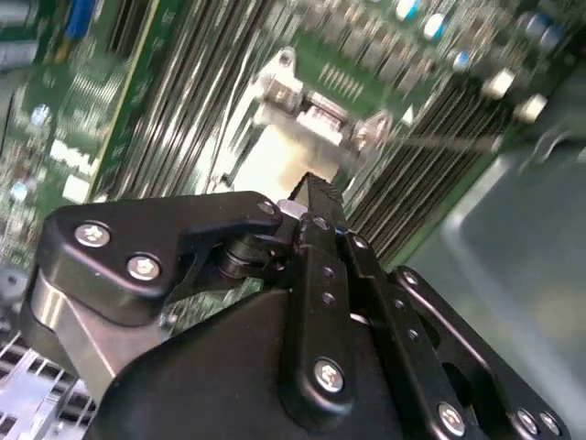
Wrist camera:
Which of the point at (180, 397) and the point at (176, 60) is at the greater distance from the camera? Between the point at (180, 397) and the point at (176, 60), the more distant from the lens is the point at (176, 60).
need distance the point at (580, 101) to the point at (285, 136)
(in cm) The segment joining the point at (580, 101) and the point at (285, 136) has a length of 13.5cm.
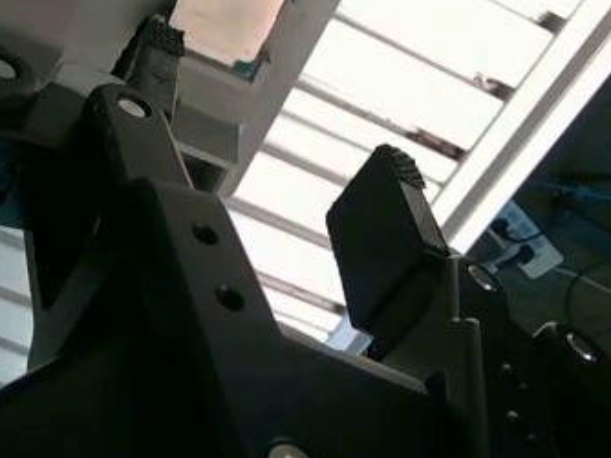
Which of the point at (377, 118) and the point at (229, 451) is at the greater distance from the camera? Between the point at (377, 118) and the point at (229, 451), the more distant from the lens is the point at (377, 118).
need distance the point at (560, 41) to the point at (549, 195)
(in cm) The segment joining the point at (560, 41) and the point at (549, 195) has a length of 106.7cm.
